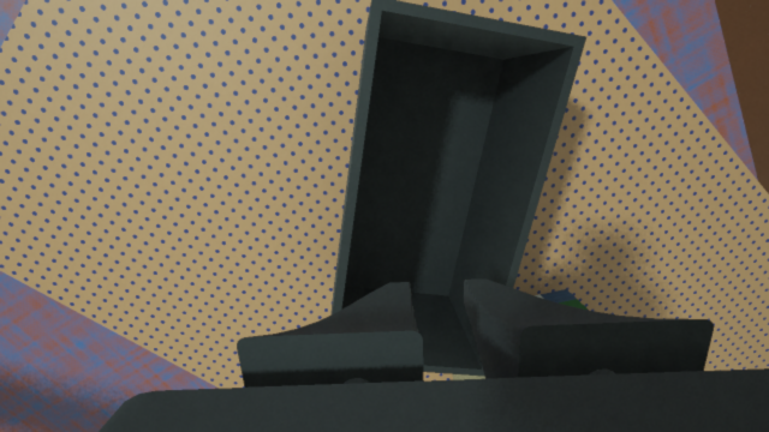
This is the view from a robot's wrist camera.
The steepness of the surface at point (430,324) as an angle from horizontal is 90°.
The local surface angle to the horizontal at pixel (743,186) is 0°.
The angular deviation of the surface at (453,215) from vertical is 90°.
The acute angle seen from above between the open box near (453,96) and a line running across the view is 81°.
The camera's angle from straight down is 19°.
